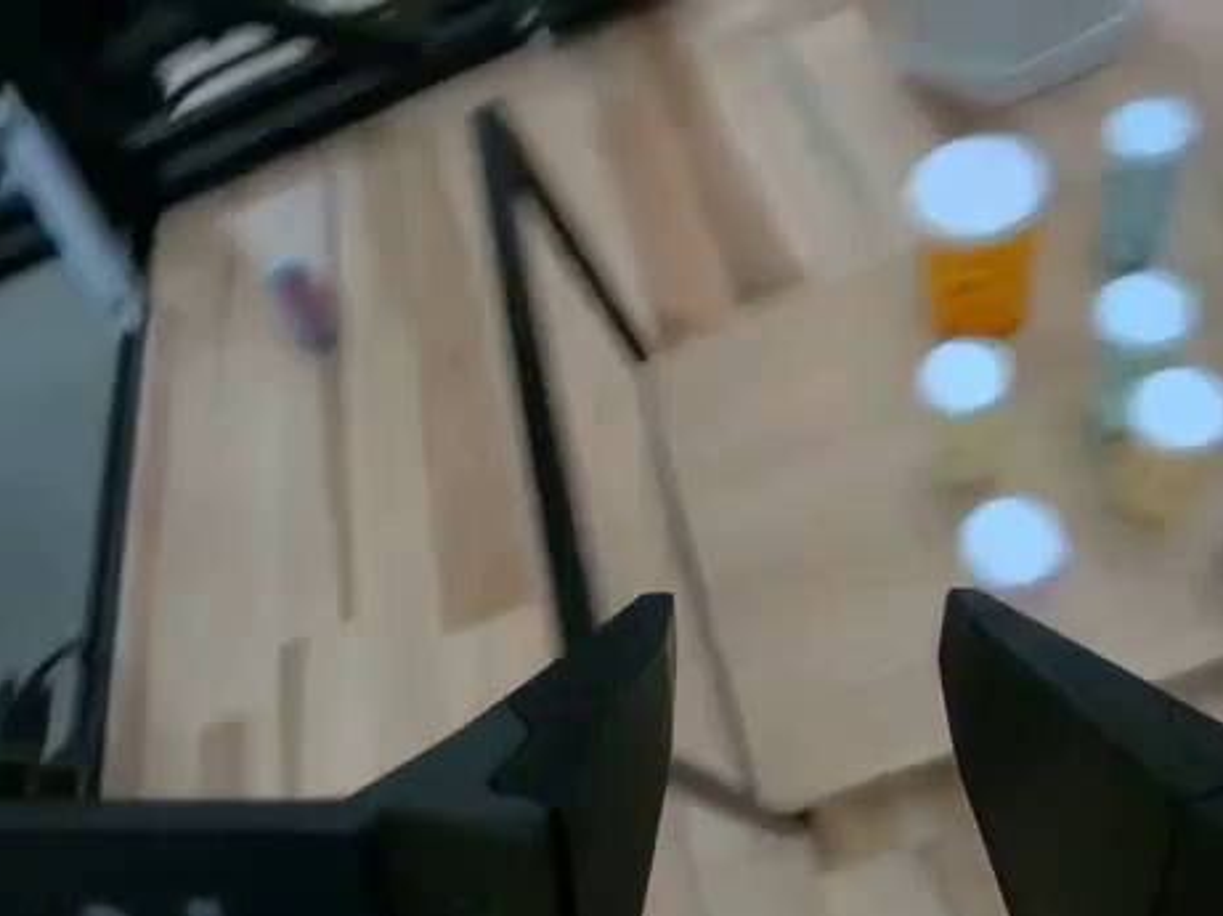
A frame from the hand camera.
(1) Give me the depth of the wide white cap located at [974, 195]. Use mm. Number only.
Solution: 286
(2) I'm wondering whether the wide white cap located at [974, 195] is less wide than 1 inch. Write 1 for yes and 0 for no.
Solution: 0
